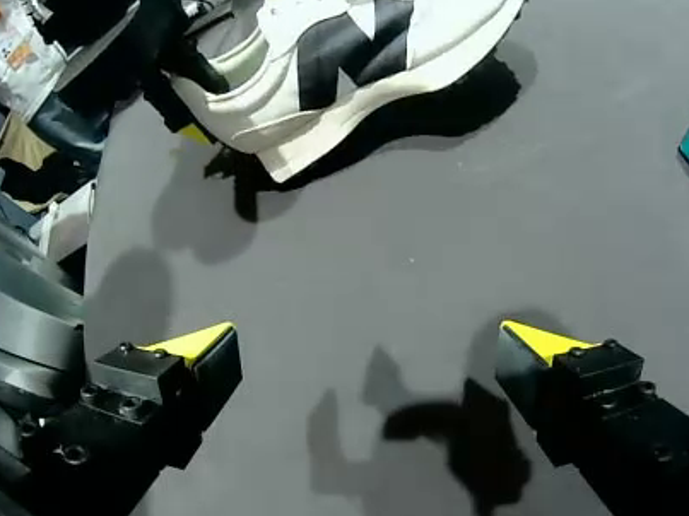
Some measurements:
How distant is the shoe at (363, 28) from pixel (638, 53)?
Around 32.2cm
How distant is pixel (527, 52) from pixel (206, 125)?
Around 31.9cm
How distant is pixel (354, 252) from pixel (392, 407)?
Around 11.6cm
